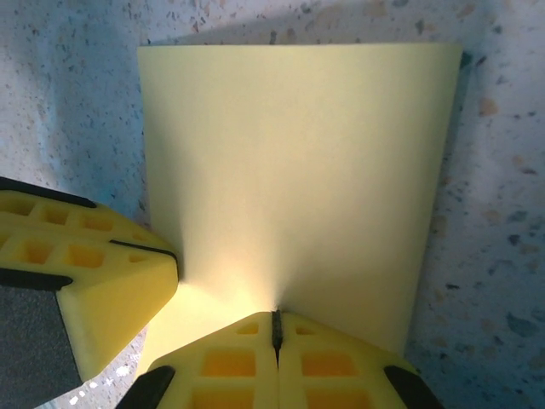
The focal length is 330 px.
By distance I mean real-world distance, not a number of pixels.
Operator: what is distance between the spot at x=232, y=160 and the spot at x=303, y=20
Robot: 3.7 centimetres.
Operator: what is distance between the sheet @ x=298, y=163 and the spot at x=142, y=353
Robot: 13.1 centimetres.
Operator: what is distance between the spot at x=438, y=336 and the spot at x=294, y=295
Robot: 3.5 centimetres.
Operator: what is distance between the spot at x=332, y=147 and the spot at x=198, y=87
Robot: 4.3 centimetres.
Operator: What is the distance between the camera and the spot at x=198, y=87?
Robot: 8.9 centimetres.
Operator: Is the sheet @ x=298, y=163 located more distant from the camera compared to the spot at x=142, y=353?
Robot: No.
